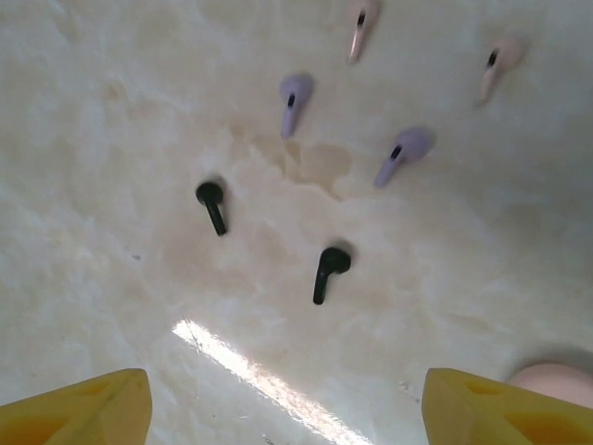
the pink disc located at (564, 384) depth estimate:
6.9 inches.
the pale marbled table located at (67, 220) depth from viewpoint:
10.7 inches.
depth to the surface at (567, 185):
7.7 inches.
distance from the pale marbled table located at (67, 220) to the surface at (226, 211):
4.7 inches.
the surface at (336, 219) camera depth:
8.8 inches.
